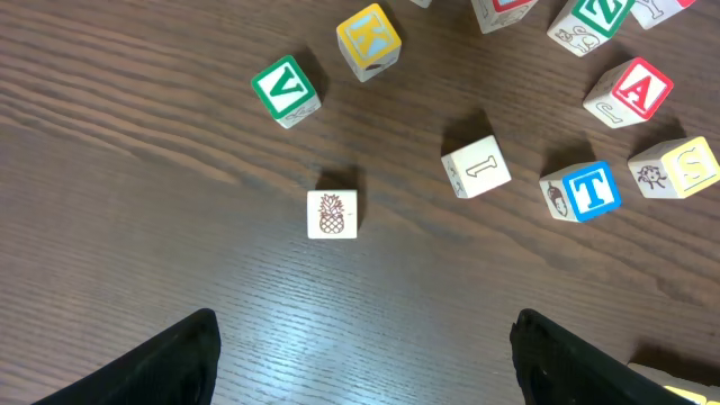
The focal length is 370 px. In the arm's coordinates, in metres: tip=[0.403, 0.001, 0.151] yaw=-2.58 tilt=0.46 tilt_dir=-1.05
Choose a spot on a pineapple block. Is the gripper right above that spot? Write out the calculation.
Pineapple block: pixel (331, 203)
Spot straight below the gripper: (356, 251)
Error right in the image ≈ -0.016 m
Error up in the image ≈ 0.033 m
Image right, in the arm's axes = (cos(yaw), sin(yaw)) = (cos(-2.58), sin(-2.58)) = (-0.846, -0.533)
Image up, in the arm's axes = (-sin(yaw), cos(yaw)) = (0.533, -0.846)
Move = error right × image right + error up × image up = -0.016 × (-0.846, -0.533) + 0.033 × (0.533, -0.846) = (0.031, -0.019) m
New position = tip + move = (0.403, 0.001) + (0.031, -0.019) = (0.434, -0.018) m
Distance to move = √(0.031² + (-0.019)²) = 0.036 m
Lined up (within 0.02 m)? 0.036 ≥ 0.02, so no
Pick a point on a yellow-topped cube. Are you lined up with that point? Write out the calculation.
Yellow-topped cube: pixel (368, 39)
Spot straight below the gripper: (356, 251)
Error right in the image ≈ 0.006 m
Error up in the image ≈ 0.132 m
Image right, in the arm's axes = (cos(yaw), sin(yaw)) = (cos(-2.58), sin(-2.58)) = (-0.846, -0.533)
Image up, in the arm's axes = (-sin(yaw), cos(yaw)) = (0.533, -0.846)
Move = error right × image right + error up × image up = 0.006 × (-0.846, -0.533) + 0.132 × (0.533, -0.846) = (0.065, -0.115) m
New position = tip + move = (0.403, 0.001) + (0.065, -0.115) = (0.468, -0.114) m
Distance to move = √(0.065² + (-0.115)²) = 0.132 m
Lined up (within 0.02 m)? 0.132 ≥ 0.02, so no
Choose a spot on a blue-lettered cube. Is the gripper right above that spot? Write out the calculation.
Blue-lettered cube: pixel (581, 192)
Spot straight below the gripper: (356, 251)
Error right in the image ≈ 0.137 m
Error up in the image ≈ 0.041 m
Image right, in the arm's axes = (cos(yaw), sin(yaw)) = (cos(-2.58), sin(-2.58)) = (-0.846, -0.533)
Image up, in the arm's axes = (-sin(yaw), cos(yaw)) = (0.533, -0.846)
Move = error right × image right + error up × image up = 0.137 × (-0.846, -0.533) + 0.041 × (0.533, -0.846) = (-0.094, -0.108) m
New position = tip + move = (0.403, 0.001) + (-0.094, -0.108) = (0.309, -0.107) m
Distance to move = √((-0.094)² + (-0.108)²) = 0.143 m
Lined up (within 0.02 m)? 0.143 ≥ 0.02, so no
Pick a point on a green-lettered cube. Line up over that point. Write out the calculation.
Green-lettered cube: pixel (286, 91)
Spot straight below the gripper: (356, 251)
Error right in the image ≈ -0.043 m
Error up in the image ≈ 0.100 m
Image right, in the arm's axes = (cos(yaw), sin(yaw)) = (cos(-2.58), sin(-2.58)) = (-0.846, -0.533)
Image up, in the arm's axes = (-sin(yaw), cos(yaw)) = (0.533, -0.846)
Move = error right × image right + error up × image up = -0.043 × (-0.846, -0.533) + 0.100 × (0.533, -0.846) = (0.090, -0.062) m
New position = tip + move = (0.403, 0.001) + (0.090, -0.062) = (0.493, -0.061) m
Distance to move = √(0.090² + (-0.062)²) = 0.109 m
Already lined up (within 0.02 m)? 0.109 ≥ 0.02, so no
